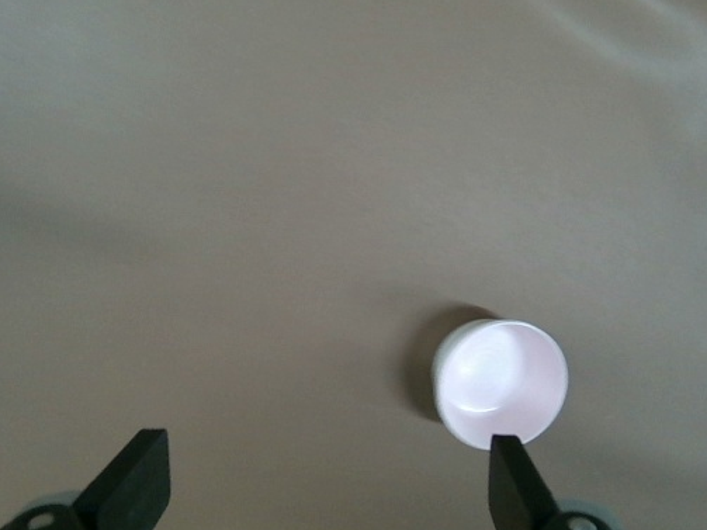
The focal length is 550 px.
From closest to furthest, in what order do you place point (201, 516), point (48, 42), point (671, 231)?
point (48, 42), point (201, 516), point (671, 231)

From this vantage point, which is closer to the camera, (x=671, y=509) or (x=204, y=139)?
(x=204, y=139)

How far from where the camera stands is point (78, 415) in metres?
0.463

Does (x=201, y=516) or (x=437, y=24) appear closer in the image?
(x=437, y=24)

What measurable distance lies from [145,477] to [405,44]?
41.3 cm

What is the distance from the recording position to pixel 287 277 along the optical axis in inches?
18.70

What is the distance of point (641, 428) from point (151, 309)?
502 millimetres

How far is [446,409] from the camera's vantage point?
0.478 m

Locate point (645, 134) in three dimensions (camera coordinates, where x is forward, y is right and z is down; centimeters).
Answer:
(51.1, 28.0, -12.5)

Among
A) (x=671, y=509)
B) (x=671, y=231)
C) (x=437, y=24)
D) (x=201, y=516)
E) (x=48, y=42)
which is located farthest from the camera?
(x=671, y=509)

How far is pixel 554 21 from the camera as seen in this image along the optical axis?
47.7 cm

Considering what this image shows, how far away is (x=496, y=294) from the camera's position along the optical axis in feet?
1.677

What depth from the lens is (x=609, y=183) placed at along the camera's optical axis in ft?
1.682

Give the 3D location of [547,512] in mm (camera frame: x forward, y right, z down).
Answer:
(114, 41, 52)

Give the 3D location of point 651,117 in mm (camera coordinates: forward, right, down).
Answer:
(509, 284, -141)

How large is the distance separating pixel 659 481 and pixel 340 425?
361mm

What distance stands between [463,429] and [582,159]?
0.274 m

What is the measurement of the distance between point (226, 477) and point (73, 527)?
1.365ft

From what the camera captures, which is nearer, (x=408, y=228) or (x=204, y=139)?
(x=204, y=139)

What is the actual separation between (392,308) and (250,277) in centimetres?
13.0

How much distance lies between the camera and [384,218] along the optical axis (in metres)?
0.481

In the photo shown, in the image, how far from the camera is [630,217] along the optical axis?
1.715 ft

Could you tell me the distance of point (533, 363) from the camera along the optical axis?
0.514 metres
